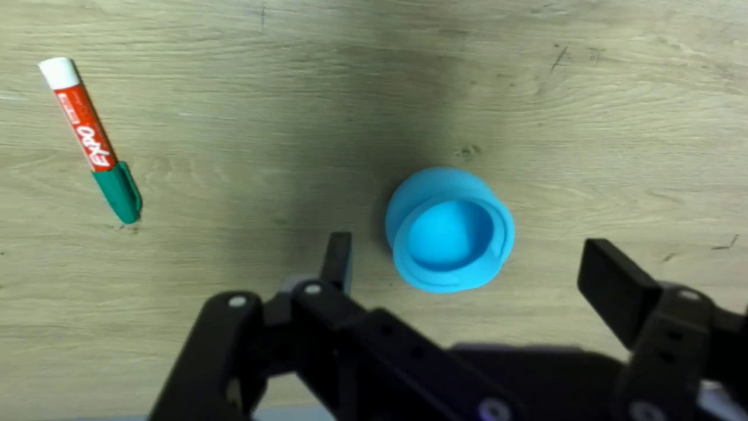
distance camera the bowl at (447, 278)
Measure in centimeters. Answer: Looks like 36.7 centimeters.
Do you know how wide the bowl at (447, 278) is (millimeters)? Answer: 100 millimeters, roughly.
